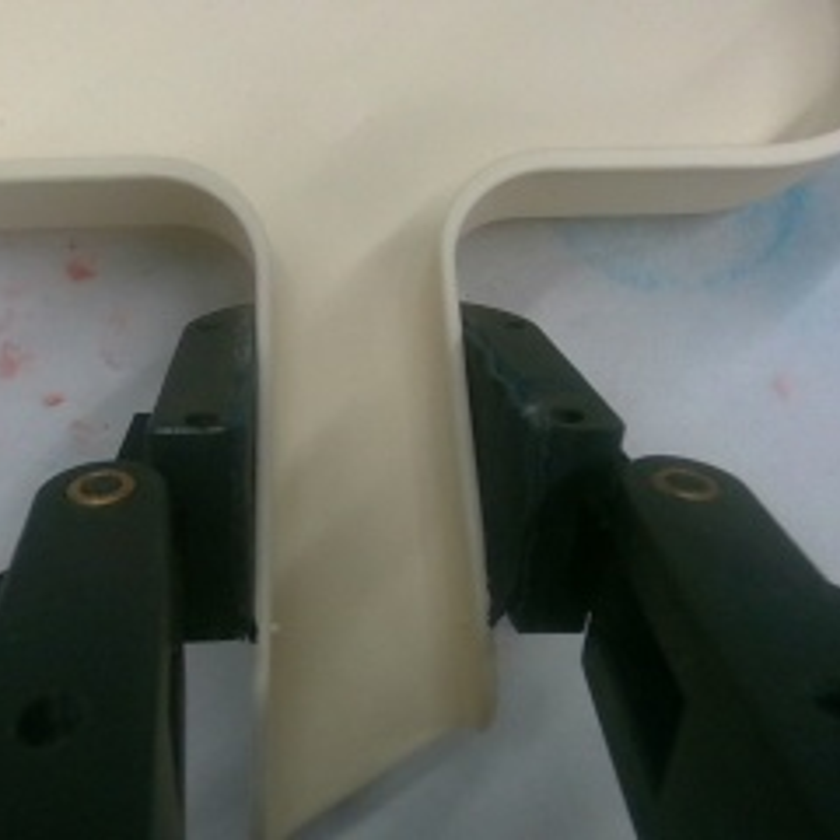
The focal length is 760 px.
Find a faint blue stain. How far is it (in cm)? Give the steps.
Pixel: (656, 253)
Endpoints: (591, 263), (791, 232)
Size in pixels = sqrt((791 - 591)^2 + (263 - 232)^2) = 202 px
Real size: about 3.5 cm
Depth = focal length * real size / size in pixels = 760 * 3.5 / 202 = 13.2 cm
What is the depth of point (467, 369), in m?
0.10
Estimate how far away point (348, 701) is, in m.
0.10
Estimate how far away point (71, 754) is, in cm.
4.5
